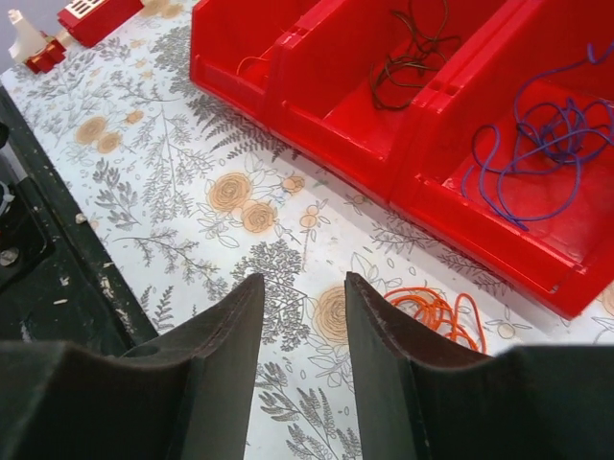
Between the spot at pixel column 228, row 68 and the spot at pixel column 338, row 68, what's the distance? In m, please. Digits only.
0.126
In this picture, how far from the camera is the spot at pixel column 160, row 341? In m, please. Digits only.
0.081
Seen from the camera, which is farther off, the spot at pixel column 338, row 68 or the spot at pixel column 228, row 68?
spot at pixel column 228, row 68
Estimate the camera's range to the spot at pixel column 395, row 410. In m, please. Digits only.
0.063
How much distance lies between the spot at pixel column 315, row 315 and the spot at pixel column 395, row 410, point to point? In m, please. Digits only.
0.194
